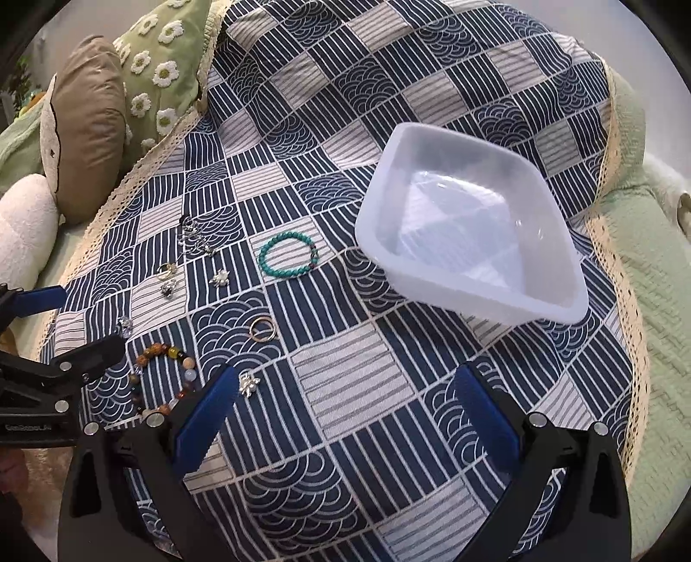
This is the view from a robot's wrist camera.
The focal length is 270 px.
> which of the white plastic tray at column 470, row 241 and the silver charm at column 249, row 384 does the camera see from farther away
the white plastic tray
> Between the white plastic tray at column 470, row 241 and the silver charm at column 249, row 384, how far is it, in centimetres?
26.7 cm
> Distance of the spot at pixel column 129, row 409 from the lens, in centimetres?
16.0 cm
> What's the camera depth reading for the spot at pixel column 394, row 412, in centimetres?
17.6 cm
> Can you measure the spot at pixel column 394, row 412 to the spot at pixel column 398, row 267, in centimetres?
10.3 cm
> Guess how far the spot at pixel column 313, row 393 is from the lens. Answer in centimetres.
18.3 cm
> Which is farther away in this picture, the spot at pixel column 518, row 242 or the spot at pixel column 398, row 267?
the spot at pixel column 518, row 242
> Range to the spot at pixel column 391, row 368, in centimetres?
19.6 cm
